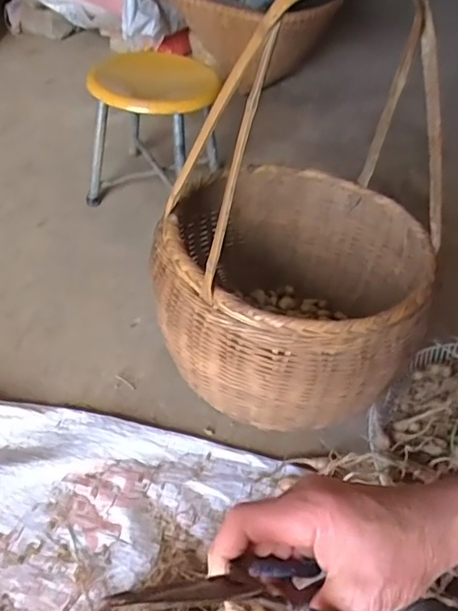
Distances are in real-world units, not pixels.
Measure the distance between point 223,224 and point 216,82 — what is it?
705 millimetres

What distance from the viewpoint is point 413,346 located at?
71.0cm

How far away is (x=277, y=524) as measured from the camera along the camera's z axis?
0.989 feet

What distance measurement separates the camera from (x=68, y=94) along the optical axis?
1743 mm

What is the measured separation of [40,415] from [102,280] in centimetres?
30.9

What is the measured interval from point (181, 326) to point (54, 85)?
139.0cm

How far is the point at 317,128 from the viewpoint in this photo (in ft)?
5.371

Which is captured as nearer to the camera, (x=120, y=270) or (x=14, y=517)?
(x=14, y=517)

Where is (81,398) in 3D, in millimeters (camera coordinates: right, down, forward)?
(-243, 153, 902)

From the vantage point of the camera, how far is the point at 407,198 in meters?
1.498

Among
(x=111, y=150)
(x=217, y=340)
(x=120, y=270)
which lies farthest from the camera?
(x=111, y=150)

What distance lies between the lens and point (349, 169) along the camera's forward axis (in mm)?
1677

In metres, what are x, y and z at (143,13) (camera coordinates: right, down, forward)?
(-0.269, -0.916, 1.740)

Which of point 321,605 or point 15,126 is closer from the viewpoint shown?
point 321,605

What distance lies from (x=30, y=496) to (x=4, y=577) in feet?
0.361

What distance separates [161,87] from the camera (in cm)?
119.4

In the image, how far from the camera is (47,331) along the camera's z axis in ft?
3.209

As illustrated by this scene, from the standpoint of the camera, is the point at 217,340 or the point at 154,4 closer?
the point at 217,340

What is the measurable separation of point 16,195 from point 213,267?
869 millimetres

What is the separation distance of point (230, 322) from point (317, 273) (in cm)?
40.7

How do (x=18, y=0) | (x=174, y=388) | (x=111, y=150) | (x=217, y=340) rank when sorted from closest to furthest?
1. (x=217, y=340)
2. (x=174, y=388)
3. (x=111, y=150)
4. (x=18, y=0)

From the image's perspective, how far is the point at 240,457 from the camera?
0.833 m

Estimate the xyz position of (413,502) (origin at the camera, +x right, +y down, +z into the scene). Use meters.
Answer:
(0.104, 0.111, 0.312)
